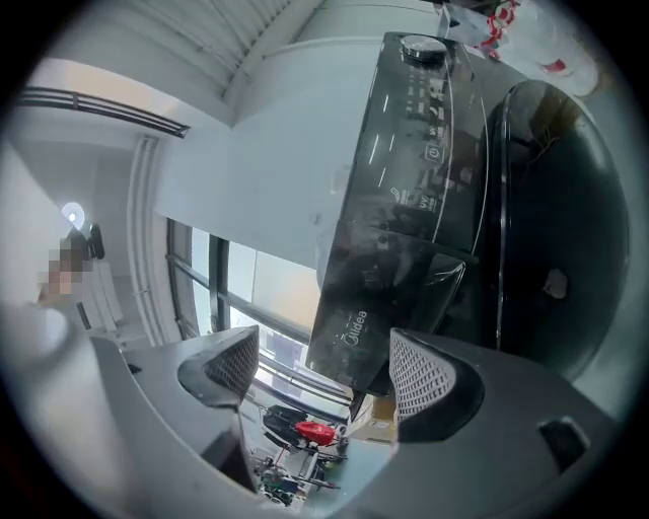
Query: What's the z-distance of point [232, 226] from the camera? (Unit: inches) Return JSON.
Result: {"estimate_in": 51.9}
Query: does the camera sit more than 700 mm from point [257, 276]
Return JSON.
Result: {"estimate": true}
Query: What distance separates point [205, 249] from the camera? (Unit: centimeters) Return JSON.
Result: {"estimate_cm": 195.3}
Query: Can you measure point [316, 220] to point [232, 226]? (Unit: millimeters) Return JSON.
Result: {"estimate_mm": 849}
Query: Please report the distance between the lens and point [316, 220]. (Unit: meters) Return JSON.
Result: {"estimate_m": 1.087}
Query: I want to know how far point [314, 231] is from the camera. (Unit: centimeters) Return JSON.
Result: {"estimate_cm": 110.5}
